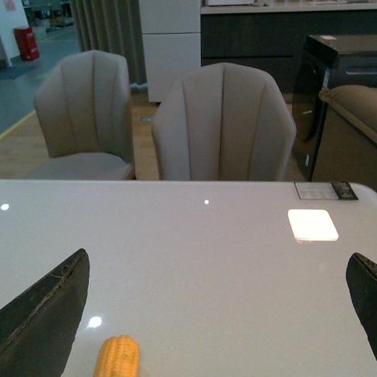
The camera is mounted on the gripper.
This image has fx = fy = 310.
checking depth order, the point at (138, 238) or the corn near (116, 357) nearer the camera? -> the corn near (116, 357)
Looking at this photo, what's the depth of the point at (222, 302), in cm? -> 49.7 centimetres
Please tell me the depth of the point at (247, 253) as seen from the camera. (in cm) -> 59.1 centimetres
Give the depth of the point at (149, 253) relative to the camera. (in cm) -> 60.0 centimetres
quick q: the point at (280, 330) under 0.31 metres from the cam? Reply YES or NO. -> NO
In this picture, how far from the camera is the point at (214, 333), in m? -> 0.451 metres
